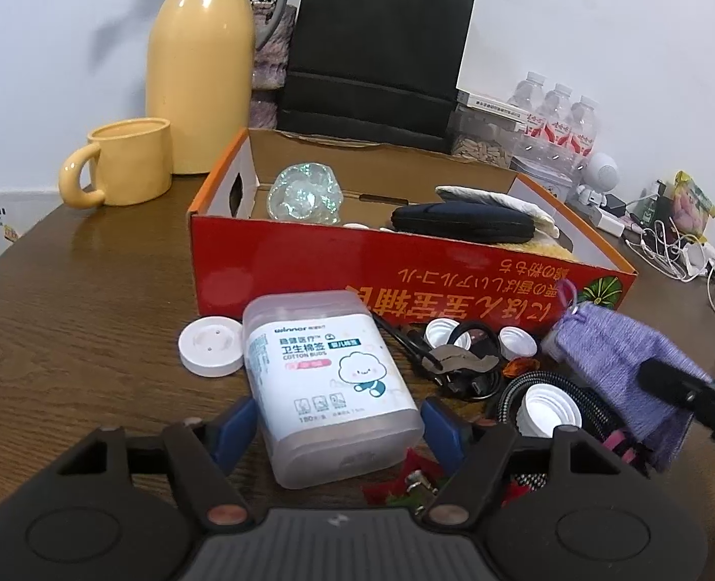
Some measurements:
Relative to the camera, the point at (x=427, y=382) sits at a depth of 0.211 meters.
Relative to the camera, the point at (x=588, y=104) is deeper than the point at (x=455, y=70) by 0.082 meters.
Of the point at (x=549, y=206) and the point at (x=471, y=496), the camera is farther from the point at (x=549, y=206).
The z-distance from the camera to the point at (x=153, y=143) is 0.320 meters.
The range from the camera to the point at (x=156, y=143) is 0.323 meters.
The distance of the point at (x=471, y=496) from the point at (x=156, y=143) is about 0.393 meters.
